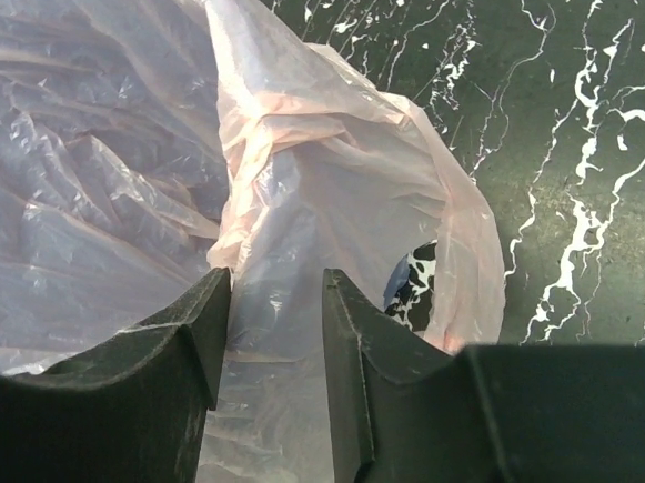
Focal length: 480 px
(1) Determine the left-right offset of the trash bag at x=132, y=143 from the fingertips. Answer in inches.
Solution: left: 4
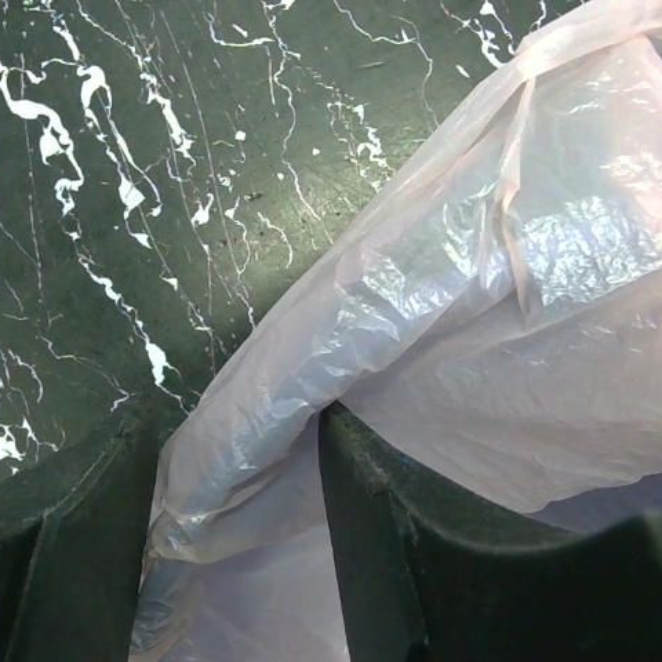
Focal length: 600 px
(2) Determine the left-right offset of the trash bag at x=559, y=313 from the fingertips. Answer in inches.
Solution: right: 2
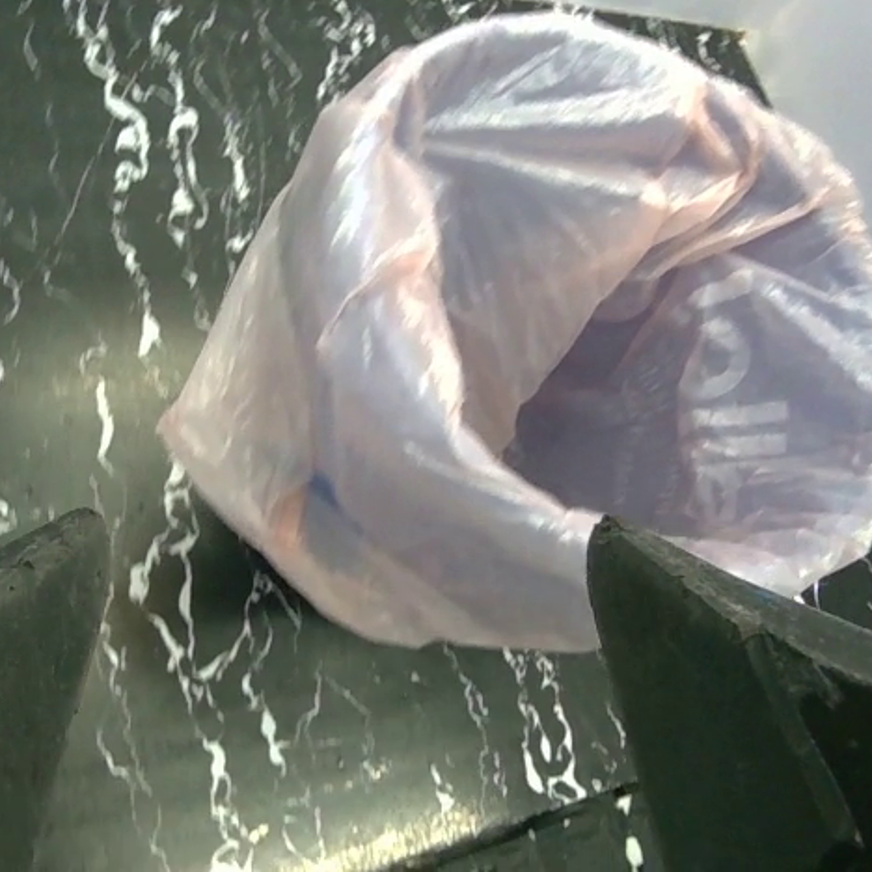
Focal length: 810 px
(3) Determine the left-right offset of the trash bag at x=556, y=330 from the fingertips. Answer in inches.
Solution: right: 4
